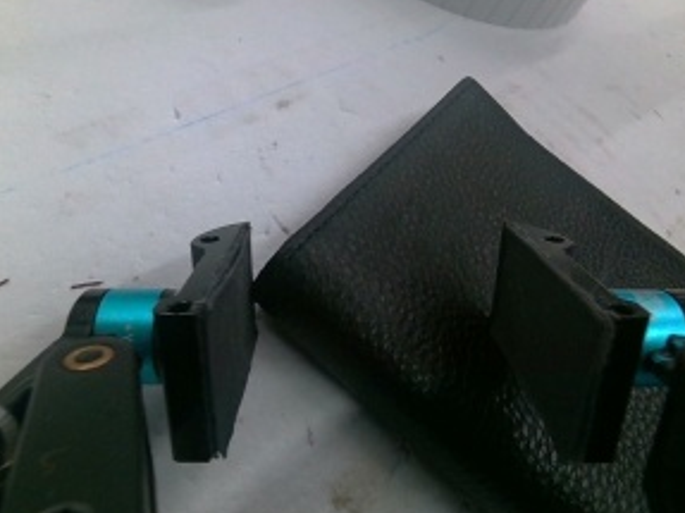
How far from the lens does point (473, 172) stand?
4.89 inches

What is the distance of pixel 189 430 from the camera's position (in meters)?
0.070

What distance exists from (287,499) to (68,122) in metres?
0.092

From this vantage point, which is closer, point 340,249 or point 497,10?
point 340,249

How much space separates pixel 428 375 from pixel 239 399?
33 mm

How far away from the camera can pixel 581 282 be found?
72 millimetres

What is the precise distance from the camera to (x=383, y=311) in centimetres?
9.8

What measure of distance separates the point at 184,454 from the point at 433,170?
0.077 meters

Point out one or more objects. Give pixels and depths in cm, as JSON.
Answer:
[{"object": "case", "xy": [445, 270], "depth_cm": 10.0}]

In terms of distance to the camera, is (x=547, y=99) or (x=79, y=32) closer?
(x=79, y=32)

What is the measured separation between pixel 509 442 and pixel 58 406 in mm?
68

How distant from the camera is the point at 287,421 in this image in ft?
0.319

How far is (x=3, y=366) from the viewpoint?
84 mm

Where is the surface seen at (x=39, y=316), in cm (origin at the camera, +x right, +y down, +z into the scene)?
(-5.4, 1.1, 9.0)

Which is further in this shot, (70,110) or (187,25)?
(187,25)

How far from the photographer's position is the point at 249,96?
0.451 feet

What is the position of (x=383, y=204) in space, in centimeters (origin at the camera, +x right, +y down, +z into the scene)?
(0.8, -1.0, 10.3)

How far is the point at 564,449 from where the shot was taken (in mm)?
71
